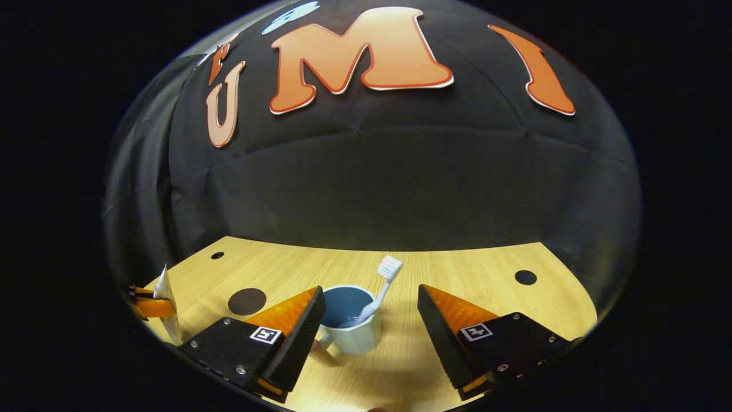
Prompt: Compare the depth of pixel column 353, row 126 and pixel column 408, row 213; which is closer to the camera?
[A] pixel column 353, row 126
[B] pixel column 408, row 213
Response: A

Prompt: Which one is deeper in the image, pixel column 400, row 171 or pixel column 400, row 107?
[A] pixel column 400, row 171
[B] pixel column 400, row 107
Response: A

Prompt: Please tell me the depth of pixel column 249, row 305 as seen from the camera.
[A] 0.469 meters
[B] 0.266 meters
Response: B

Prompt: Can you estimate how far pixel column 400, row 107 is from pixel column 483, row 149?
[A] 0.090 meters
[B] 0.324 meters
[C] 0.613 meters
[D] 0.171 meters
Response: D

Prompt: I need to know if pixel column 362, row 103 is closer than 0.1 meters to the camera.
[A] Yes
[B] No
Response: B

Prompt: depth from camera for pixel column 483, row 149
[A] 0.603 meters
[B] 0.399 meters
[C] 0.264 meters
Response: C

